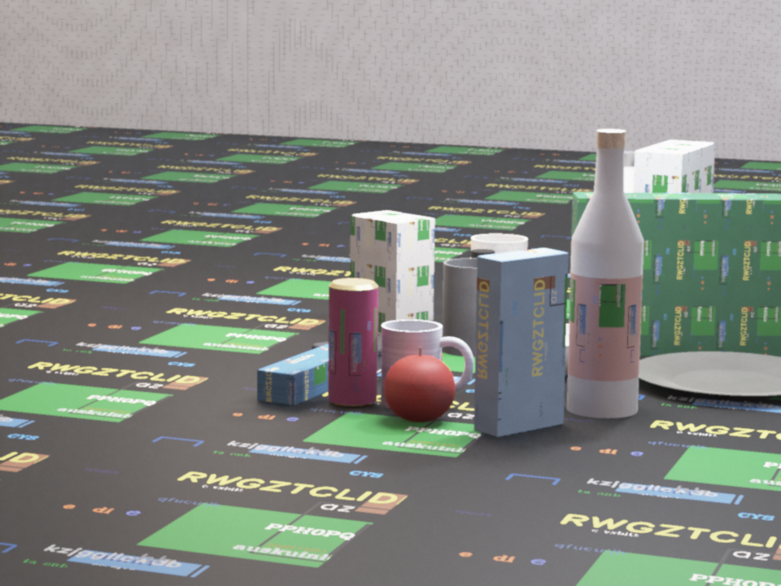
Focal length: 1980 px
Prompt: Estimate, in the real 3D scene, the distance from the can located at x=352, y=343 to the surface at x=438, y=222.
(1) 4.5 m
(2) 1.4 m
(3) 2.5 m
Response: 2

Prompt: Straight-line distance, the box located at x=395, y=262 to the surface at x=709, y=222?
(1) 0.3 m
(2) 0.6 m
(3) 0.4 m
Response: 3

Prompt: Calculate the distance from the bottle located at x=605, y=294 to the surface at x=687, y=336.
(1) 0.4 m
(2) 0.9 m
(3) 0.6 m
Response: 1

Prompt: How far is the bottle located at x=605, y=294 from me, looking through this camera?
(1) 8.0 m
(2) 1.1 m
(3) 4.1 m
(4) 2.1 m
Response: 4

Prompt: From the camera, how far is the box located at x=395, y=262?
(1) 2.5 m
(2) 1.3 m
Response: 1

